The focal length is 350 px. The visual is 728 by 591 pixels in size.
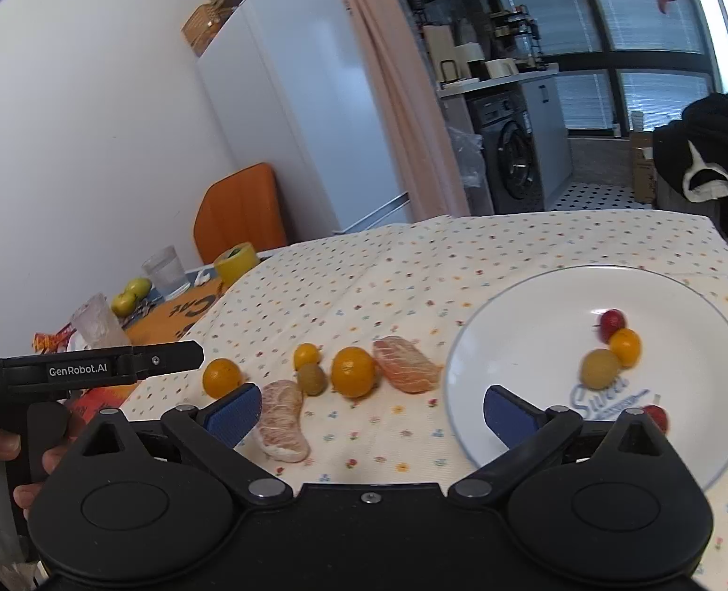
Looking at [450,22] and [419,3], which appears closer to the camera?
[419,3]

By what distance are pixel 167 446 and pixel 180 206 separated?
1392 mm

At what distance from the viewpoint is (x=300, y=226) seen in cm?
121.7

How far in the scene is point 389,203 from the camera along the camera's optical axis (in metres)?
1.201

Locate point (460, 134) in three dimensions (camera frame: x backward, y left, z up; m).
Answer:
(-1.319, -0.399, 0.676)

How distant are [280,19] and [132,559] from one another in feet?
3.902

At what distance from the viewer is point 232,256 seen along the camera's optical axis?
0.586 m

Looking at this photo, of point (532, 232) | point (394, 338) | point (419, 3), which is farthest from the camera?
point (419, 3)

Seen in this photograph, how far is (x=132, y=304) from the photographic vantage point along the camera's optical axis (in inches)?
28.45

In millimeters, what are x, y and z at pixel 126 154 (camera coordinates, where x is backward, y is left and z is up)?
(-1029, 903, 538)

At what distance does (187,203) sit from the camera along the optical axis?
48.91 inches

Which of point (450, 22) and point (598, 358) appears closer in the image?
point (598, 358)

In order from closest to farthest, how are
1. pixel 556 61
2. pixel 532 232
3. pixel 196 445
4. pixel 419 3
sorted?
pixel 196 445, pixel 532 232, pixel 419 3, pixel 556 61

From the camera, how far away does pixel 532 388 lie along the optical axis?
212 mm

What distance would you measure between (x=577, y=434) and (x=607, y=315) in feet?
0.599

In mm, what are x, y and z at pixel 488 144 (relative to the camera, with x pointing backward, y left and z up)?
(-1470, -579, 717)

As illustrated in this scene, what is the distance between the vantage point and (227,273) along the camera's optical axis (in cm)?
58.6

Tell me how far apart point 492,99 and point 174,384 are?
5.744 feet

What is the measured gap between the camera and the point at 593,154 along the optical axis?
6.650 feet

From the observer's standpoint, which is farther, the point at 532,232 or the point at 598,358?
the point at 532,232

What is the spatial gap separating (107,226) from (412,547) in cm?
141.3

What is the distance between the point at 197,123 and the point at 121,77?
411 millimetres

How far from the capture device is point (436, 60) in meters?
1.334
